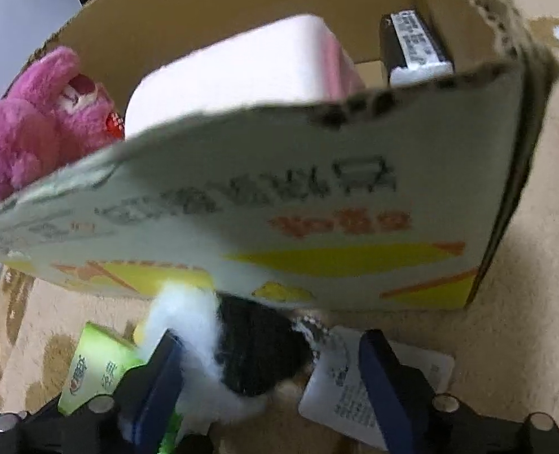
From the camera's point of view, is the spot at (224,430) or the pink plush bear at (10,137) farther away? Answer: spot at (224,430)
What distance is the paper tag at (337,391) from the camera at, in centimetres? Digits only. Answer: 11.9
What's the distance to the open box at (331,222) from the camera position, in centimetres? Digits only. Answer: 5.9
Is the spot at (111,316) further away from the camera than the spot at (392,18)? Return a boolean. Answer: true
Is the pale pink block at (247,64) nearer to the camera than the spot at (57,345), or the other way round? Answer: pale pink block at (247,64)
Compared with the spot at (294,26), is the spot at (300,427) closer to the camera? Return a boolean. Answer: false
